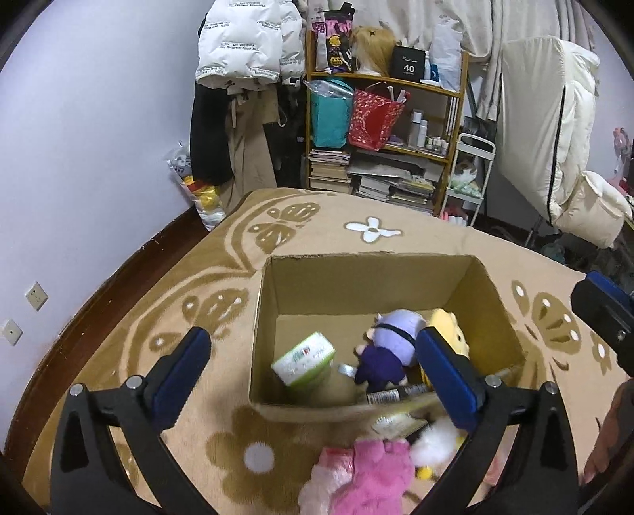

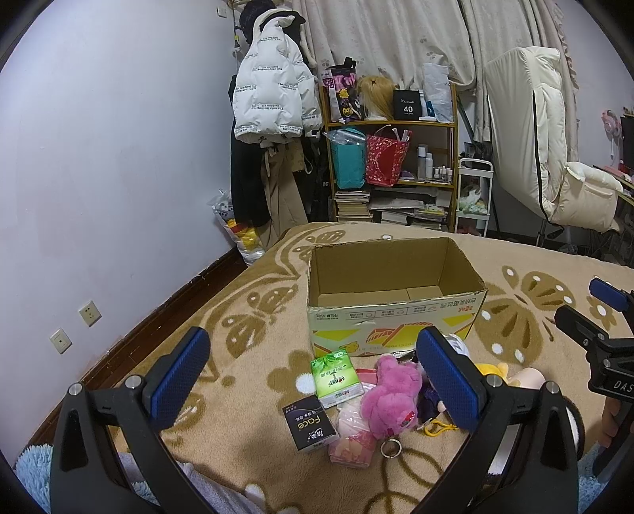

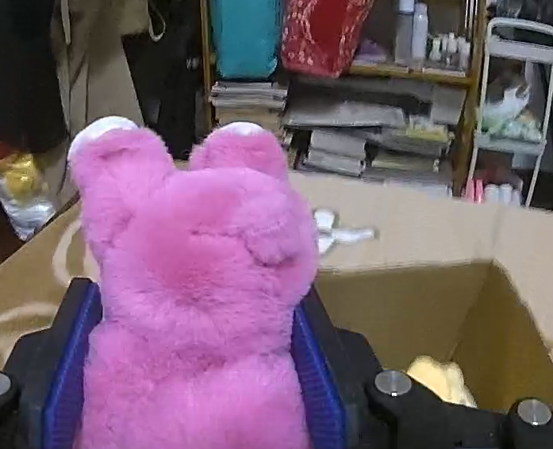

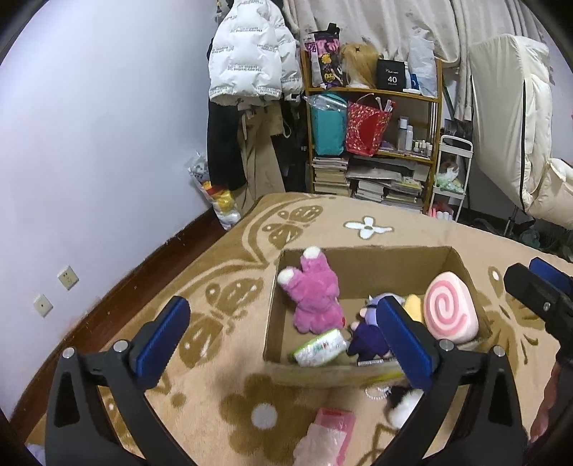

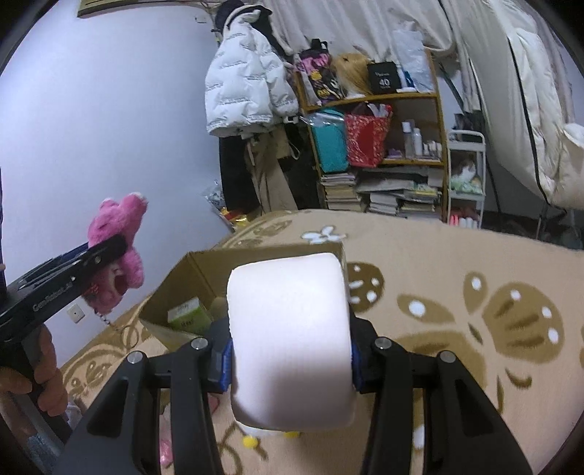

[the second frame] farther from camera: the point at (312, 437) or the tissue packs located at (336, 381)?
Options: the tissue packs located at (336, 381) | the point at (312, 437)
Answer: the tissue packs located at (336, 381)
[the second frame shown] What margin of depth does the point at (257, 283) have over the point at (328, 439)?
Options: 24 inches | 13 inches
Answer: 13 inches
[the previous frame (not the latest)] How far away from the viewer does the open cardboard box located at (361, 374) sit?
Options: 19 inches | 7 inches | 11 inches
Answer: 7 inches
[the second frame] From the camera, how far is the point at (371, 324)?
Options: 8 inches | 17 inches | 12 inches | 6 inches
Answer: 12 inches
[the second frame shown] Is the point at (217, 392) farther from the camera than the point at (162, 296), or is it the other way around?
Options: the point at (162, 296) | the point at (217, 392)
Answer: the point at (162, 296)
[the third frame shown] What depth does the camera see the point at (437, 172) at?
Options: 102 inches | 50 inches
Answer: 50 inches
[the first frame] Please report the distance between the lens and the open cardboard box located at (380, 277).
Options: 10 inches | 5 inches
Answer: 10 inches
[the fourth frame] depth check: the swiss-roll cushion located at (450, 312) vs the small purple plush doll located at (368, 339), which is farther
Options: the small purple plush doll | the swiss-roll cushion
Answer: the small purple plush doll
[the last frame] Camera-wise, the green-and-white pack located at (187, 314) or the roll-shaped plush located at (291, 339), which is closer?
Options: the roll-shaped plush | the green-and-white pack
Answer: the roll-shaped plush
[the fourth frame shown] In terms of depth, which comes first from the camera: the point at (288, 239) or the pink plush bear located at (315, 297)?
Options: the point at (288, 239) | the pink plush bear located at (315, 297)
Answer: the pink plush bear located at (315, 297)
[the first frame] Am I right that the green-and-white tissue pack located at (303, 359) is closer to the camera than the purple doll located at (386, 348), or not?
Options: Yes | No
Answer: Yes
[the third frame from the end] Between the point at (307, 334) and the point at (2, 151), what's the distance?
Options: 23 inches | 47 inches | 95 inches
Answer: 47 inches
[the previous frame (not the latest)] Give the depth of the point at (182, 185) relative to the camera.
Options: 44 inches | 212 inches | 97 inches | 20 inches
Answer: 44 inches
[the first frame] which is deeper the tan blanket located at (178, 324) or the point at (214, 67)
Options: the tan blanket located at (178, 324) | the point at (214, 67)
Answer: the point at (214, 67)
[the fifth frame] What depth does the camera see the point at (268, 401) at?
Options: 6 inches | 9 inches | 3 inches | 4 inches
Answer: 3 inches
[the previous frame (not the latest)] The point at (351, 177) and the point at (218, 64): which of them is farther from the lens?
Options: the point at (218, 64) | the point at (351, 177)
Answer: the point at (351, 177)
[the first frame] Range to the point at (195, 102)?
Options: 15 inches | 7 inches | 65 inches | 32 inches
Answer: 32 inches
